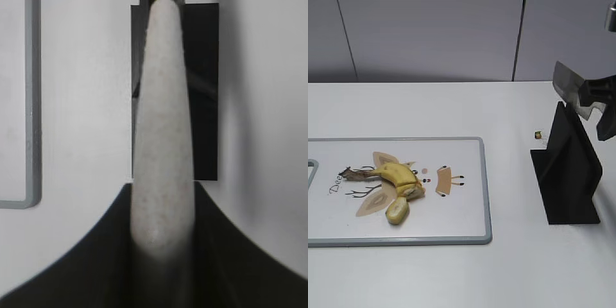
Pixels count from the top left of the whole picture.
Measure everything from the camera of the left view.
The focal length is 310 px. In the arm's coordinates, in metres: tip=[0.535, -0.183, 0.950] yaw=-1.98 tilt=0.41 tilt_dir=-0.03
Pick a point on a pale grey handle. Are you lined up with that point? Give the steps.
Pale grey handle: pixel (159, 138)
Where the gripper would land: (163, 208)
Offset right in the picture ≈ 0.004 m
Offset up in the picture ≈ 0.028 m
Picture right, in the arm's axes = (cos(yaw), sin(yaw)) = (cos(-1.98), sin(-1.98)) = (-0.398, -0.917)
Picture up, in the arm's axes = (-sin(yaw), cos(yaw)) = (0.917, -0.398)
Move = offset right · picture right + offset up · picture up = 0.004 · (-0.398, -0.917) + 0.028 · (0.917, -0.398) = (0.024, -0.015) m
Target = tip + move = (0.535, -0.183) + (0.024, -0.015) = (0.559, -0.198) m
Length of the move = √(0.024² + (-0.015)²) = 0.028 m
Lined up (within 0.02 m)? 0.028 ≥ 0.02, so no
